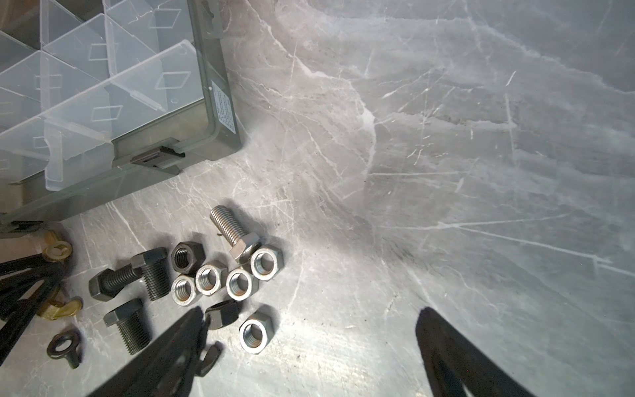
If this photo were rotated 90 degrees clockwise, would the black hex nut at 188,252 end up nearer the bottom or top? Top.
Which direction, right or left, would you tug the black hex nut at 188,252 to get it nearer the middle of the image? Right.
